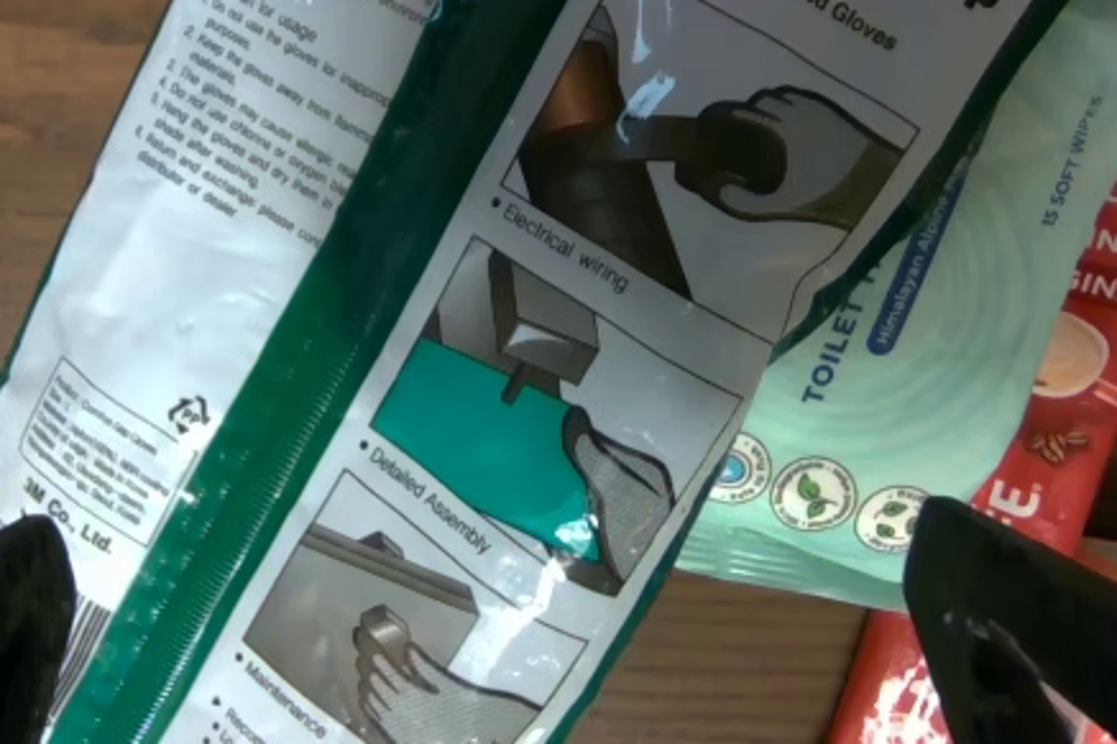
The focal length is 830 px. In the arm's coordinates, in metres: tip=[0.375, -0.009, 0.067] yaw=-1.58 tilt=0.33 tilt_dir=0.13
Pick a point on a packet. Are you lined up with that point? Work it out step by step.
Packet: pixel (665, 52)
Where the gripper would land: (486, 468)
Gap right in the picture ≈ 0.027 m
Gap up in the picture ≈ 0.066 m
Picture right, in the arm's axes = (cos(yaw), sin(yaw)) = (cos(-1.58), sin(-1.58)) = (-0.009, -1.000)
Picture up, in the arm's axes = (-sin(yaw), cos(yaw)) = (1.000, -0.009)
Move = gap right * picture right + gap up * picture up = 0.027 * (-0.009, -1.000) + 0.066 * (1.000, -0.009) = (0.066, -0.028) m
Target = tip + move = (0.375, -0.009) + (0.066, -0.028) = (0.441, -0.037) m
Distance to move = sqrt(0.066^2 + (-0.028)^2) = 0.072 m
Lined up (within 0.02 m)? 0.072 >= 0.02, so no
